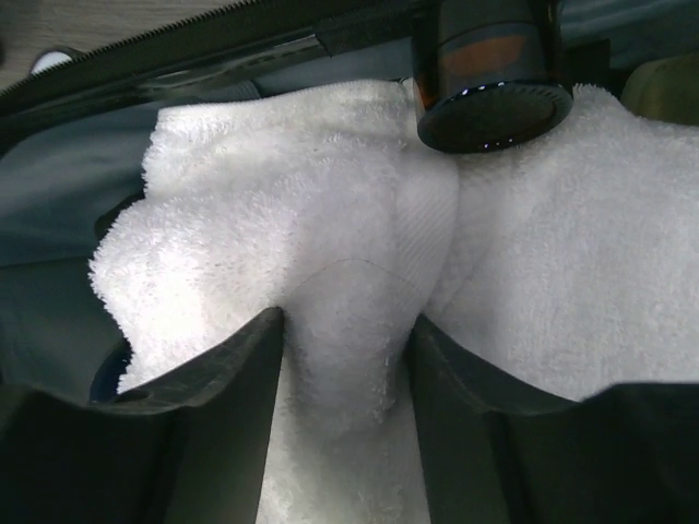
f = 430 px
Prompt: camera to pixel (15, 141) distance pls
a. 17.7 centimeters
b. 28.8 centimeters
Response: a

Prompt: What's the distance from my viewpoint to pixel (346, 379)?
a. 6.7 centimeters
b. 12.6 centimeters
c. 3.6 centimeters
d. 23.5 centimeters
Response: b

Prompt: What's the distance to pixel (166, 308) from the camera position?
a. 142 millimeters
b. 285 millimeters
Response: a

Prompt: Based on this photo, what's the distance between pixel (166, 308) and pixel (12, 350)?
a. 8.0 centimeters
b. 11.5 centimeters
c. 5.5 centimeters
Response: b

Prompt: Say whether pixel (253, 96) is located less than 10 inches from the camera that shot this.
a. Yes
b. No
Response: a

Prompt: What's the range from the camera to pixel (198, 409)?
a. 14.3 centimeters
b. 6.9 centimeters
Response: b

